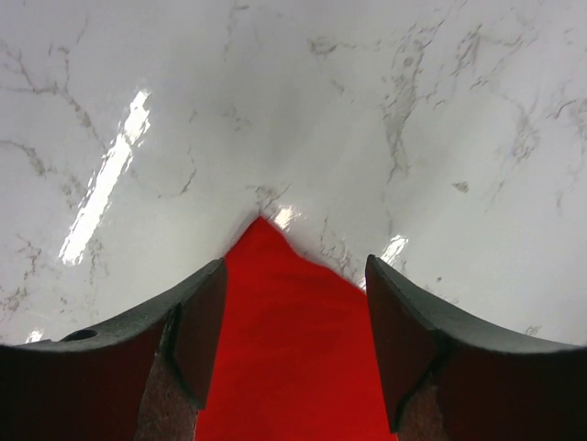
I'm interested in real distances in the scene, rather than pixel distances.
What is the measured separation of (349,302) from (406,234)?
5.3 cm

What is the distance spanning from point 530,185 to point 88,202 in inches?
9.56

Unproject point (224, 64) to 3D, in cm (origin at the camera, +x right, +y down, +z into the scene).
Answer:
(-3.2, -6.7, 15.3)

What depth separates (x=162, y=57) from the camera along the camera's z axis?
0.15m

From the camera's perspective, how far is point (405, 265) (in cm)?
21.9

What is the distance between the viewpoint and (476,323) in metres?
0.08

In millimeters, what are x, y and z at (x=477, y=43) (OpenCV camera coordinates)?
(87, -87, 174)

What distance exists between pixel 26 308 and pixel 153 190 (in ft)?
0.29

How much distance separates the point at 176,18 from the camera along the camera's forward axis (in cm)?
14.2

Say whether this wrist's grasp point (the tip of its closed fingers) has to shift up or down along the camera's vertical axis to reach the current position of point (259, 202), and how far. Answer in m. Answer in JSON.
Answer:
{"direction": "up", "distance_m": 0.028}

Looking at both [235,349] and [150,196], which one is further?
[235,349]

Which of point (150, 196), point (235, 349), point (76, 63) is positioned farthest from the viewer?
point (235, 349)

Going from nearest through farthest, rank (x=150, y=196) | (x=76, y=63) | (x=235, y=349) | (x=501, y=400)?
1. (x=501, y=400)
2. (x=76, y=63)
3. (x=150, y=196)
4. (x=235, y=349)

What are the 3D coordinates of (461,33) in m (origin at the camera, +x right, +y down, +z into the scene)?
(0.078, -0.090, 0.170)

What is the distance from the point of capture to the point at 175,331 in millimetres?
88

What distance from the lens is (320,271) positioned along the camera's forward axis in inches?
8.11

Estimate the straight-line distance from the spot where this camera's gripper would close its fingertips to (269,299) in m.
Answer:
0.06

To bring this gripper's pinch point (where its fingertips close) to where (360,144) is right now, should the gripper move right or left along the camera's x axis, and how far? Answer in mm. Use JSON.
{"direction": "right", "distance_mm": 33}

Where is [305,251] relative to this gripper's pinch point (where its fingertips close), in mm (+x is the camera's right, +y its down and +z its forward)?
(6, -3, 49)

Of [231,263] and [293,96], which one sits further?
[231,263]

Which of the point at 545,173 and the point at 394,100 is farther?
the point at 545,173

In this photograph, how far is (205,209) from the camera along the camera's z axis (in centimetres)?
17.7

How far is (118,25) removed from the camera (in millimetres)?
139

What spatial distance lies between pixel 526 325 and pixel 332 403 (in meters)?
0.16

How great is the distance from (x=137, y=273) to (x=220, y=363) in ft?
0.25

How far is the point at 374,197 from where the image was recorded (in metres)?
0.20
